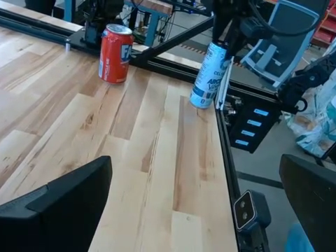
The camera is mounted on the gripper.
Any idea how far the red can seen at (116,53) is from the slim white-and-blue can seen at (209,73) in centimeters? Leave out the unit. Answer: 21.1
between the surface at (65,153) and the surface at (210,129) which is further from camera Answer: surface at (210,129)
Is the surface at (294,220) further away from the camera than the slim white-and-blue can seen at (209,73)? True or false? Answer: true
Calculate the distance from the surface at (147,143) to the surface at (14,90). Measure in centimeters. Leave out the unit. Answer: 27.2
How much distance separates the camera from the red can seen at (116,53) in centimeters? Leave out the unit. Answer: 49.5
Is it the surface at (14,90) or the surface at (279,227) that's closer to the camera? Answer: surface at (14,90)
